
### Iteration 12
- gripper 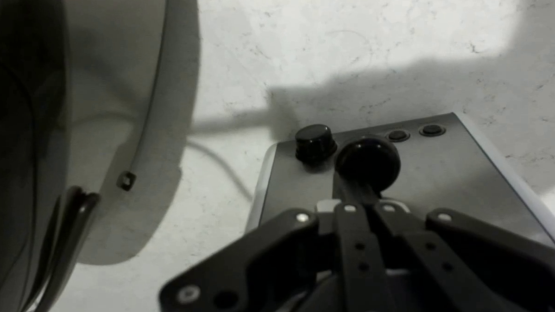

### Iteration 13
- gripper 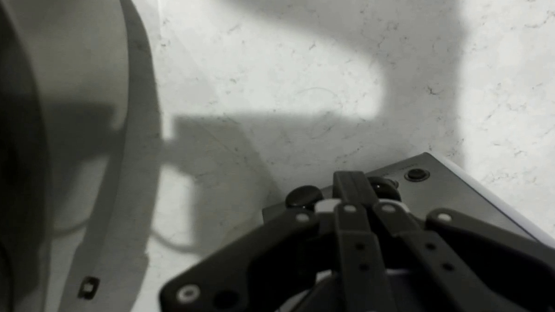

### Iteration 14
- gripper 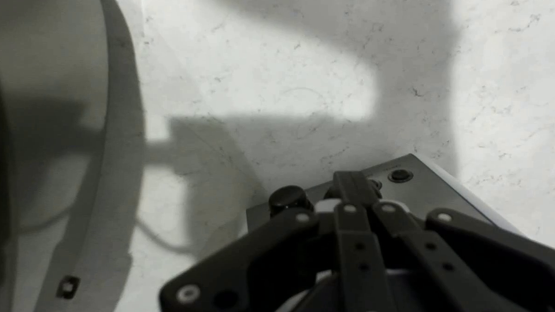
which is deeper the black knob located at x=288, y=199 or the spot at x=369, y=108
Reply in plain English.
My answer is the spot at x=369, y=108.
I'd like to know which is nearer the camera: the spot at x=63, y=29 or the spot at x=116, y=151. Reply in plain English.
The spot at x=63, y=29 is nearer.
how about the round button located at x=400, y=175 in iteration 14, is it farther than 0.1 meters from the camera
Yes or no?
Yes
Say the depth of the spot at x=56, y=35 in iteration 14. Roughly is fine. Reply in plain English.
Approximately 0.12 meters.
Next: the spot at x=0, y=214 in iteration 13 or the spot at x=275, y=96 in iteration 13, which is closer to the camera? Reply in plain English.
The spot at x=0, y=214 in iteration 13.
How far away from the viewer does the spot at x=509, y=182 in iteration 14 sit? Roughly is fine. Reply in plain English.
About 0.31 meters from the camera.
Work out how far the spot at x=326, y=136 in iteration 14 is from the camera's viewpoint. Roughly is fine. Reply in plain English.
Looks like 0.26 meters.
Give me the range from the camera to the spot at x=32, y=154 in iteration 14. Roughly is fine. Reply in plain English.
The depth is 0.11 meters.
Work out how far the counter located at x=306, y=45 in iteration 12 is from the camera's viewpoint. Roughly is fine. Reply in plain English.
Its depth is about 0.25 meters.
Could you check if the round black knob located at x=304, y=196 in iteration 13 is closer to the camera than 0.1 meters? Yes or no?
No
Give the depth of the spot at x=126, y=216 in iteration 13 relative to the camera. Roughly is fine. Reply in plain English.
The spot at x=126, y=216 in iteration 13 sits about 0.26 meters away.
